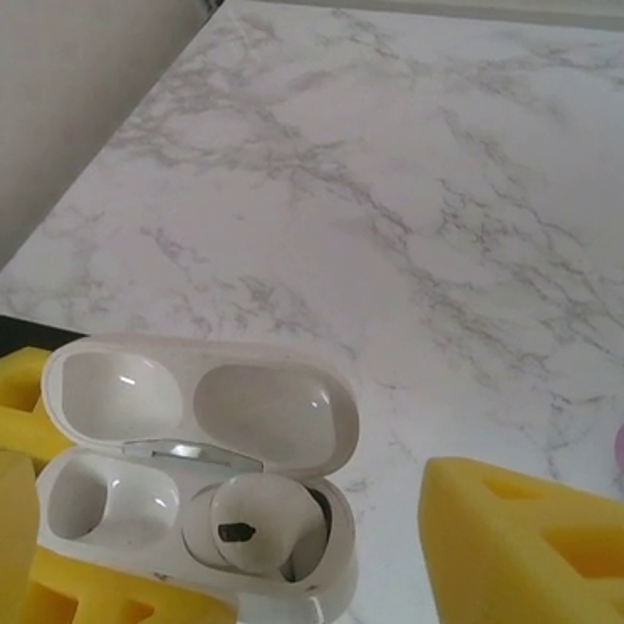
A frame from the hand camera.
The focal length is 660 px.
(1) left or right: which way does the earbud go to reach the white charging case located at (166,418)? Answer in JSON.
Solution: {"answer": "left"}
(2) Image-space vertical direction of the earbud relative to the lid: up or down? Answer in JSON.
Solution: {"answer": "down"}
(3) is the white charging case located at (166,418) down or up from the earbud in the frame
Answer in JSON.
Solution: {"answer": "up"}
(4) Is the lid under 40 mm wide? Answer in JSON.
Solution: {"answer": true}
